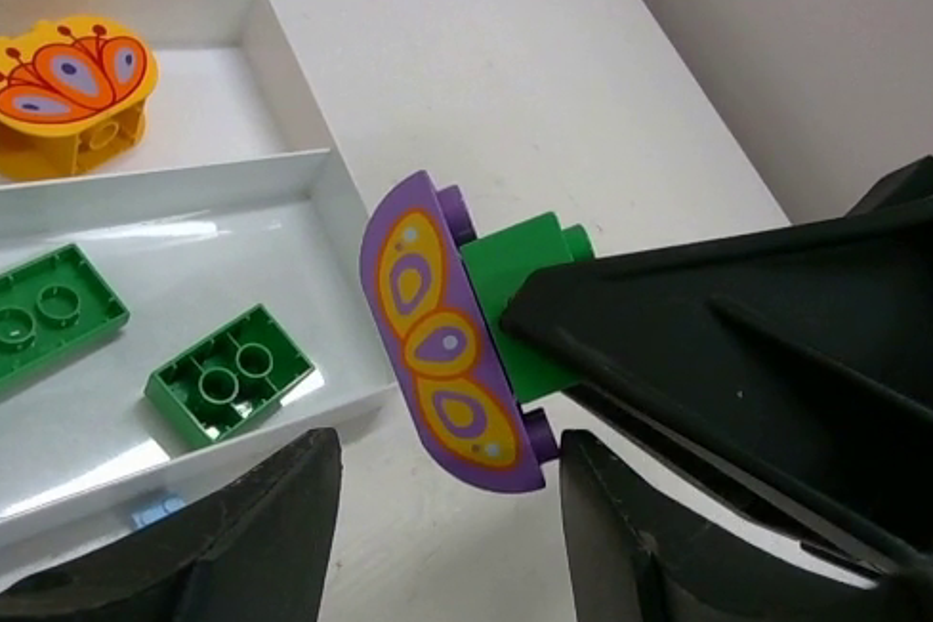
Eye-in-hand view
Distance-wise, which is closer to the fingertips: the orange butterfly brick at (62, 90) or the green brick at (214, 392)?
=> The green brick.
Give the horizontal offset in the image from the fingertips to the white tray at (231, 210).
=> Left: 3.9in.
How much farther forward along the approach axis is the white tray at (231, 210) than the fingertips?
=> 6.2in.
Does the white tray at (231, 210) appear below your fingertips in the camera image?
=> No.
